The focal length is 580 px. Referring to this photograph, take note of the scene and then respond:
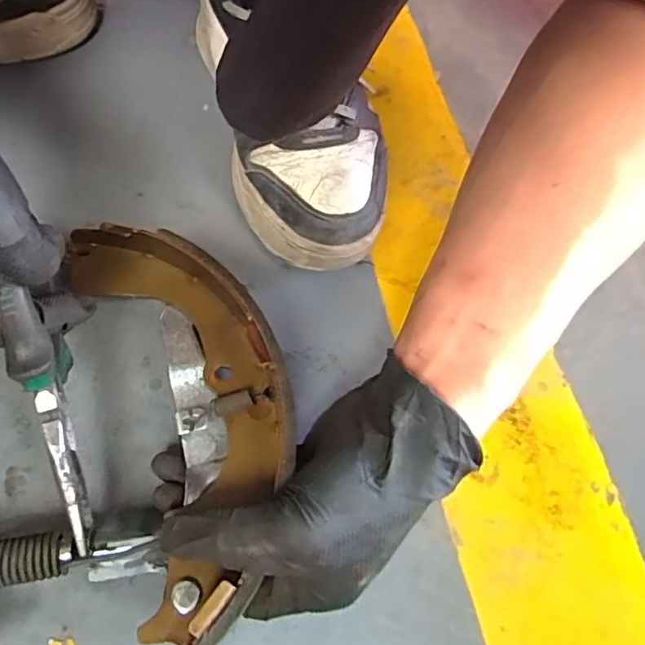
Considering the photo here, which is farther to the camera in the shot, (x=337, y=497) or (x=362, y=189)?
(x=362, y=189)

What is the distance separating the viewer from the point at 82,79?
1.440 feet

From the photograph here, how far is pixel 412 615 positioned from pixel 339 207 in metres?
0.233

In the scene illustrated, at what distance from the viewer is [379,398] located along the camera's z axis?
0.942 ft

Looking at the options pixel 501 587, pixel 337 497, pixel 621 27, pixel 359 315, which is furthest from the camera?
pixel 359 315

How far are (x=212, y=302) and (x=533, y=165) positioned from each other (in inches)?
7.13

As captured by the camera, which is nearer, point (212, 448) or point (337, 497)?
point (337, 497)

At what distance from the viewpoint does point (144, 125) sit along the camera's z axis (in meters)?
0.429

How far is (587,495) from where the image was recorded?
1.263 ft

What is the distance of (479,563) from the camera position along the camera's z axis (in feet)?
1.161

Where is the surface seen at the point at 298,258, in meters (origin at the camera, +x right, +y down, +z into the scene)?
(-0.019, -0.044, 0.386)

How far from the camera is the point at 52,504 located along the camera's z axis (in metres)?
0.306

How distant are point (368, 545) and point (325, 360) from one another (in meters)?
0.144

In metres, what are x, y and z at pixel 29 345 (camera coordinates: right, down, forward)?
(-0.138, 0.011, 0.251)

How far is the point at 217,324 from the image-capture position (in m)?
0.337

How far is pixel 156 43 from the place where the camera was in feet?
1.546

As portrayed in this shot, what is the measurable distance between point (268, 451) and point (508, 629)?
6.32 inches

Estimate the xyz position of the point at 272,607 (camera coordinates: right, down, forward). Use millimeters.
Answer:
(-28, 140, 294)

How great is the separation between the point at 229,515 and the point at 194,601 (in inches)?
2.03

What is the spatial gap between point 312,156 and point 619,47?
0.555 feet

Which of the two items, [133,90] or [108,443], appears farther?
[133,90]

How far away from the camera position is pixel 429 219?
44.5cm

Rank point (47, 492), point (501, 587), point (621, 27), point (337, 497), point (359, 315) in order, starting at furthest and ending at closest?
point (359, 315)
point (501, 587)
point (47, 492)
point (621, 27)
point (337, 497)
